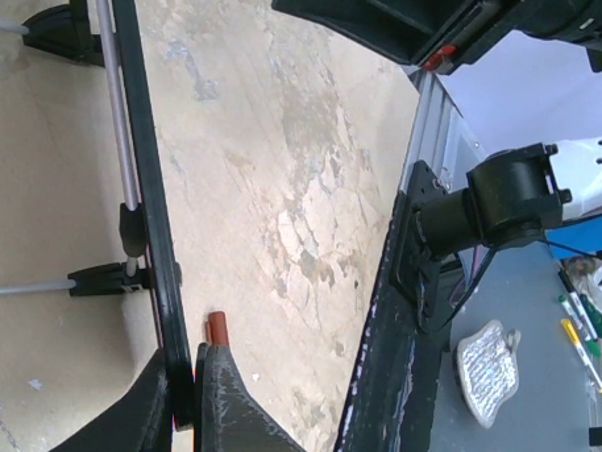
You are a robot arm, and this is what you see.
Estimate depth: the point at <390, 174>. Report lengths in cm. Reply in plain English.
The point at <390, 174> has a depth from the camera of 66.4 centimeters.
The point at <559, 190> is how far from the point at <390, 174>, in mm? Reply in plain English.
Going straight from the point at <390, 174> to the point at <559, 190> covers 180 millimeters.
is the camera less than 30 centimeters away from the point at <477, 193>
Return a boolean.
false
